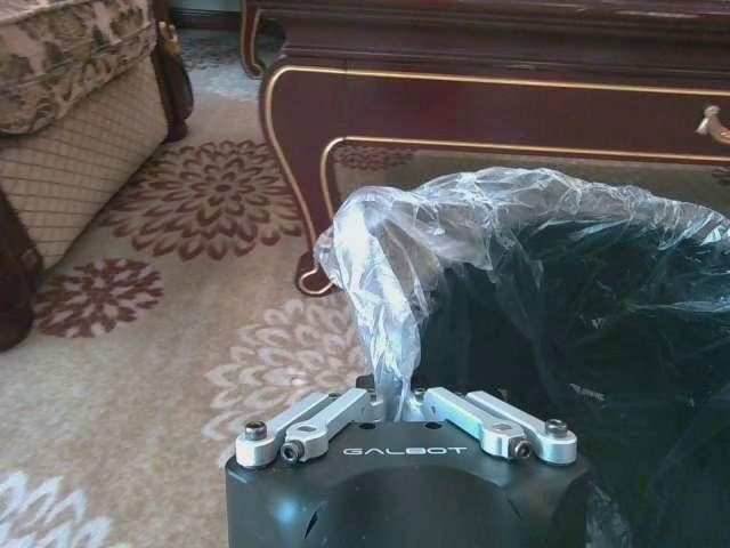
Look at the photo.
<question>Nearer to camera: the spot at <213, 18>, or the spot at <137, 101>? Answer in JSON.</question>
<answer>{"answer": "spot at <137, 101>"}</answer>
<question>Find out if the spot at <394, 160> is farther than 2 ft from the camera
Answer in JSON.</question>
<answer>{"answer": true}</answer>
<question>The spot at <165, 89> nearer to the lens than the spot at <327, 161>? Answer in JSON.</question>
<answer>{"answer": false}</answer>
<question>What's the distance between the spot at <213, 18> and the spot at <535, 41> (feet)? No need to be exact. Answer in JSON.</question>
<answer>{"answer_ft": 8}</answer>
